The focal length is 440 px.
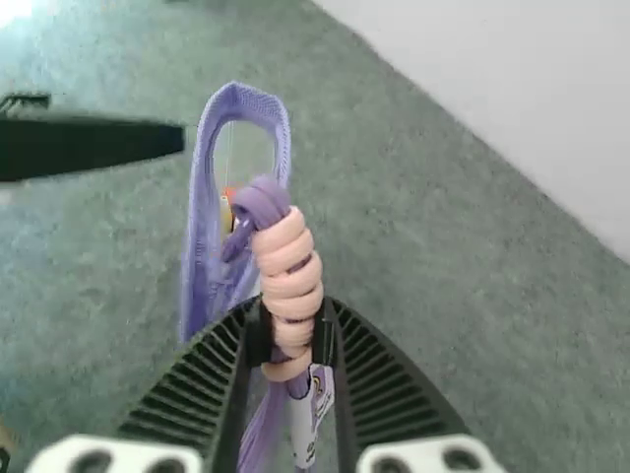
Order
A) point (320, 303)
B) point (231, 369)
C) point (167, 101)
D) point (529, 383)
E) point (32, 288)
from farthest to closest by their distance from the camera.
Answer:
point (167, 101), point (529, 383), point (32, 288), point (320, 303), point (231, 369)

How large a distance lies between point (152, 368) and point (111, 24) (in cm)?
36.0

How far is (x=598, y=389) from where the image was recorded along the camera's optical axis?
0.40 meters

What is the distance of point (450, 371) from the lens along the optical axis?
1.242 feet

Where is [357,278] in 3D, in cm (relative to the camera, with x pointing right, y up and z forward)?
(3.0, -3.7, 39.7)

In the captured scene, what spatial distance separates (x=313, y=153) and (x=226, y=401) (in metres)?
0.38

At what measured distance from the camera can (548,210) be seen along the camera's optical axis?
0.48 metres

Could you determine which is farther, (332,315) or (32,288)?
(32,288)

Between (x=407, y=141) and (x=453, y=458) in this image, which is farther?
(x=407, y=141)

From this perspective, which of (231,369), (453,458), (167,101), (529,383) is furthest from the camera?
(167,101)

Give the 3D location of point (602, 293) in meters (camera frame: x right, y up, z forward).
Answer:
(0.278, -0.056, 0.444)

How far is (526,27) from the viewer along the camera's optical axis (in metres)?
0.40

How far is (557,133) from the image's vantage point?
440 mm

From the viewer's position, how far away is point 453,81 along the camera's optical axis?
48.3 cm

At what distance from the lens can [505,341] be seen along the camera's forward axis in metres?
0.40

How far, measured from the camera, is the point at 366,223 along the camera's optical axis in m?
0.42

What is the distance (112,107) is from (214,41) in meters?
0.14

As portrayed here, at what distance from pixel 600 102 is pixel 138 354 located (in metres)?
0.44

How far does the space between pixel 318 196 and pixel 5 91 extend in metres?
0.30

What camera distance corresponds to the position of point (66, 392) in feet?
1.03

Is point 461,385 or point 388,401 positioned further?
point 461,385

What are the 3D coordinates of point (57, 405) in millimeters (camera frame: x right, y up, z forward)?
(-186, -117, 310)

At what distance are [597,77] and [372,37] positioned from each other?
0.800 feet
